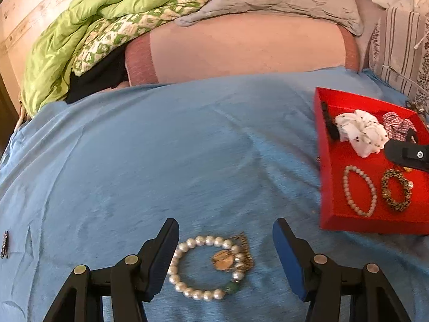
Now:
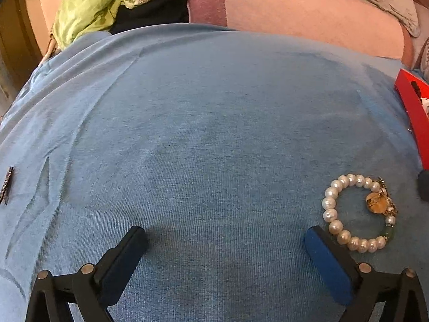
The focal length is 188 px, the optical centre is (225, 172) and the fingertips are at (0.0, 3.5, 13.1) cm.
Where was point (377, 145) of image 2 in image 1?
[249, 198]
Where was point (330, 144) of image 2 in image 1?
[191, 209]
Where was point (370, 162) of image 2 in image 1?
[233, 219]
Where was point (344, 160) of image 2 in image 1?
[201, 222]
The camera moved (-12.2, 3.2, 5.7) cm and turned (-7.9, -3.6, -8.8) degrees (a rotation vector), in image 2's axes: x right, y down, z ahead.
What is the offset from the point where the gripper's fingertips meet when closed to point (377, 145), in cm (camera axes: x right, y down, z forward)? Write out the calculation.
Same point in image 1: (249, 198)
Lens distortion: too large to triangulate
Depth by eye ≈ 15.0 cm
Right of the camera ≈ 16.0 cm
Down from the camera ≈ -2.8 cm
From the fingertips = (right, down, depth) − fingertips = (16.0, -2.8, 15.0) − (0.0, 3.5, 13.1) = (16.0, -6.3, 1.9) cm
Would the fingertips close on that exact spot? no
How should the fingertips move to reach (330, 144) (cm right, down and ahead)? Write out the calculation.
Same point in image 1: (191, 209)
Lens distortion: too large to triangulate
Depth by eye ≈ 14.9 cm
Right of the camera ≈ 9.4 cm
Down from the camera ≈ -2.5 cm
From the fingertips = (right, down, depth) − fingertips = (9.4, -2.5, 14.9) − (0.0, 3.5, 13.1) = (9.4, -6.0, 1.8) cm
Would the fingertips close on that exact spot? no
